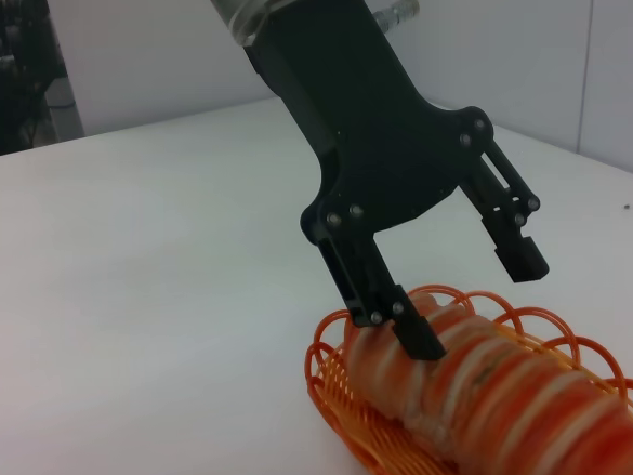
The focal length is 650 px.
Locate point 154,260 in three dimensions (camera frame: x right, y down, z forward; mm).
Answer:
(-129, 18, 523)

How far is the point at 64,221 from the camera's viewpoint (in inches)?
24.14

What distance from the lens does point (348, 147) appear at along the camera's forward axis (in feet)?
0.75

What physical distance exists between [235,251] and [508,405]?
312mm

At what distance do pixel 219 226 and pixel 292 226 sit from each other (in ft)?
0.22

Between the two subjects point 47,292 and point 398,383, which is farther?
point 47,292

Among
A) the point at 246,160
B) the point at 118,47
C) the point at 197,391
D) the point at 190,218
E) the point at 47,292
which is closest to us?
the point at 197,391

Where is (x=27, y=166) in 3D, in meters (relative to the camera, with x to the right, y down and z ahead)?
(-0.338, -0.084, 0.777)

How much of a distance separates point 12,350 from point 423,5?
0.63m

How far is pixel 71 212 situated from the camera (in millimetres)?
631

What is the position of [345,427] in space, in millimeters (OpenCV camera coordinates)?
(13, 84, 288)

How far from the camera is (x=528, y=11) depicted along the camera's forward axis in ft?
2.15

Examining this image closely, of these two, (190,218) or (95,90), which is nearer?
(190,218)

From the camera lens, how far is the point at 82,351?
0.42 meters

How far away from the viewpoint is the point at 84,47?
0.84 m

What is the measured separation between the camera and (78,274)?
0.52 m

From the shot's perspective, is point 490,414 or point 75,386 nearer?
point 490,414

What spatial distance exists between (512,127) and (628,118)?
15.7cm

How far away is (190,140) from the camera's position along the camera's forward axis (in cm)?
80.8

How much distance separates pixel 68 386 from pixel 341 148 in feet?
0.82

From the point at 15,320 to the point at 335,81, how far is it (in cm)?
33.7

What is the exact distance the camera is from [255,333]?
0.41 metres

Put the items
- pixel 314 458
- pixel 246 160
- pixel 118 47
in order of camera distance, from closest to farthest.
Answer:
1. pixel 314 458
2. pixel 246 160
3. pixel 118 47
